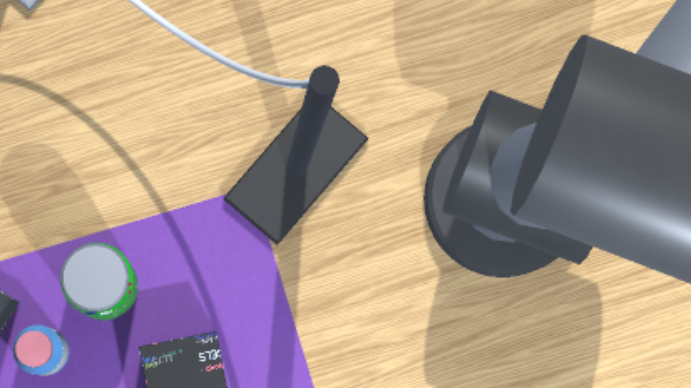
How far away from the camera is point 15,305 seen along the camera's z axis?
147.7 centimetres

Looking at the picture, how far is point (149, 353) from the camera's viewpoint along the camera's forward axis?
1.426 m

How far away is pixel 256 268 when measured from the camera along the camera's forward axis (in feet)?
4.947

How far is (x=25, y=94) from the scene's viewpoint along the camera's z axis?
151.2 centimetres

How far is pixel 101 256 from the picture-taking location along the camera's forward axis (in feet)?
4.536

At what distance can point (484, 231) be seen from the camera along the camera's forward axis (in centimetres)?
147.8

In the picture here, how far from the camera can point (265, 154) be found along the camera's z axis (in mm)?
1505
